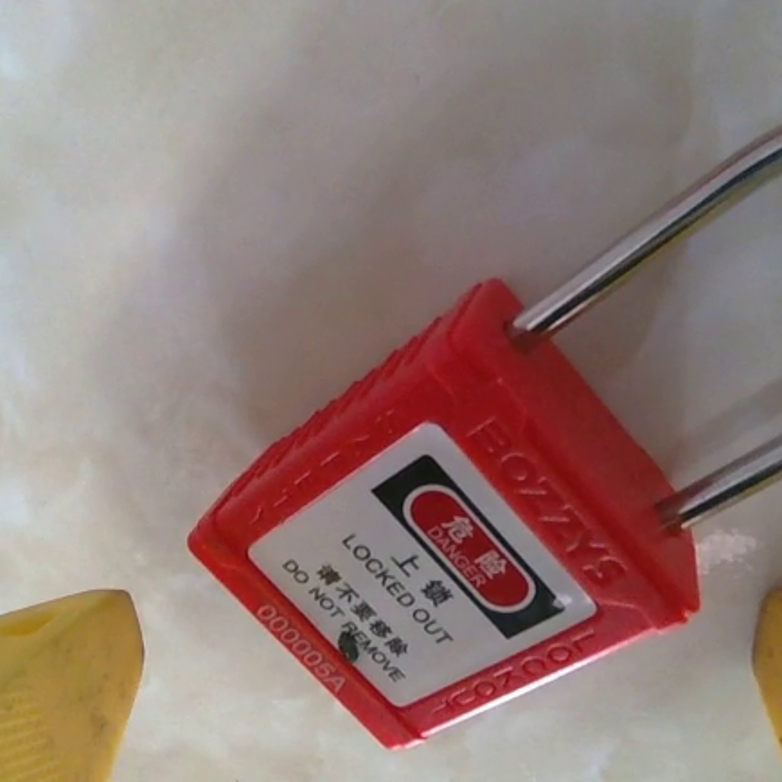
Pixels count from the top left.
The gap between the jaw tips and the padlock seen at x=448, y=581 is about 0.021 meters.
